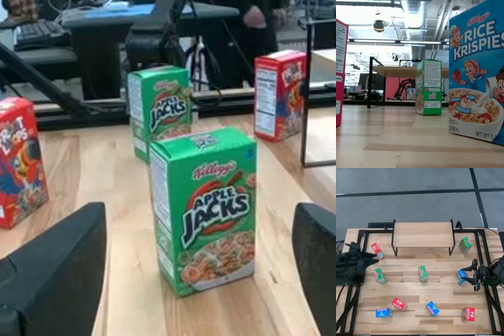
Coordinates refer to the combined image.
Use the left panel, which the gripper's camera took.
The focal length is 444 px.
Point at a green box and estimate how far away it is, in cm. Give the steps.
Location: (205, 212)
Edge pixels: (201, 133), (210, 287)
Apparent size = √((210 - 201)² + (287 - 133)²) = 154 px
True size ≈ 12.6 cm
Depth = focal length · true size / apparent size = 444 · 12.6 / 154 = 36.3 cm
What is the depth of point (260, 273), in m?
0.37
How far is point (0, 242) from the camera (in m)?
0.43
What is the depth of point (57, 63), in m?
1.17
